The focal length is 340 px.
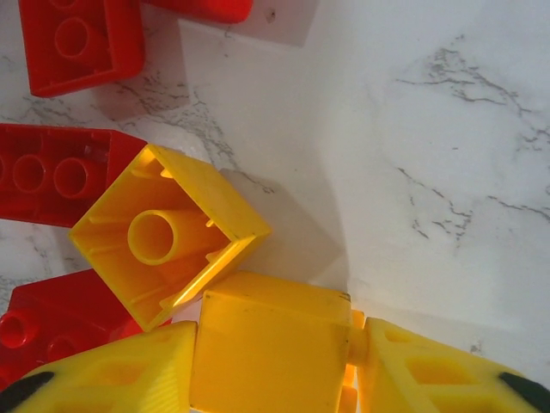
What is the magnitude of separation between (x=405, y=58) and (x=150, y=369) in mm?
111

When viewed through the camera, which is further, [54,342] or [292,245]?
[292,245]

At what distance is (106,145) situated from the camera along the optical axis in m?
0.108

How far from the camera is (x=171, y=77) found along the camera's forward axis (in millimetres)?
123

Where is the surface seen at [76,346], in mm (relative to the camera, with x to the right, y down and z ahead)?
(-50, 34, 84)

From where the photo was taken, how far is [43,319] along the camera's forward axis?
0.086 metres

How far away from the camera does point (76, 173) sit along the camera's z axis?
109mm

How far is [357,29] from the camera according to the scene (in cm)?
11.0

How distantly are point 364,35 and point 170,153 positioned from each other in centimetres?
7.4

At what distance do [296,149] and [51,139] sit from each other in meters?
0.081

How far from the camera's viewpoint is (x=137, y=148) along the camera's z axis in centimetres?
11.2

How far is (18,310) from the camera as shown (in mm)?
86

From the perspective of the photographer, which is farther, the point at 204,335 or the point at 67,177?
the point at 67,177

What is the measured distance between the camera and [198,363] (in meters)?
0.086

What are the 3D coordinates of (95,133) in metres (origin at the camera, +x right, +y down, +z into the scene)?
(-0.055, -0.023, 0.102)

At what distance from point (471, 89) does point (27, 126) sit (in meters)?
0.141

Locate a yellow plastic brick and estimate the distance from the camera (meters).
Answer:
(266, 331), 0.084 meters
